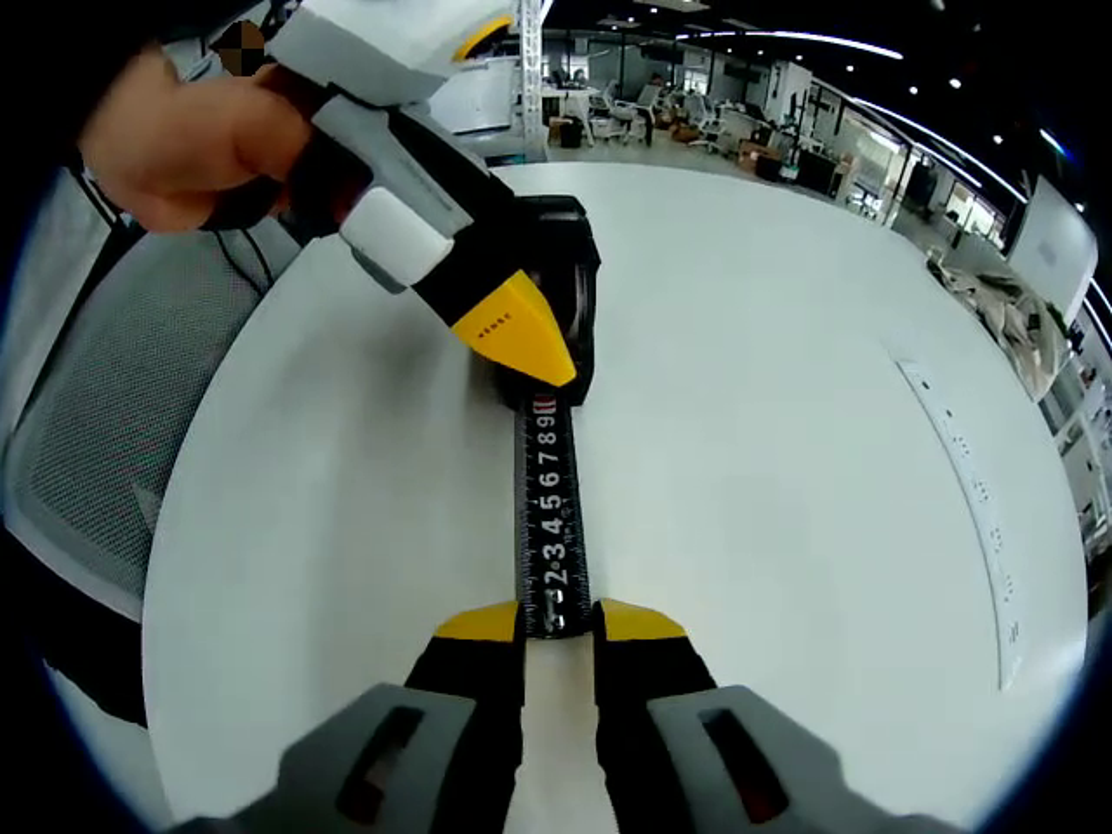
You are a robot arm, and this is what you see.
**Question:** depth from camera for the tape measure located at (553,586)
(a) 20.6 cm (b) 11.3 cm
**Answer:** (b)

**Question:** Can the hand, opened 1 cm, get around the tape measure located at (553,586)?
(a) Yes (b) No
**Answer:** (b)

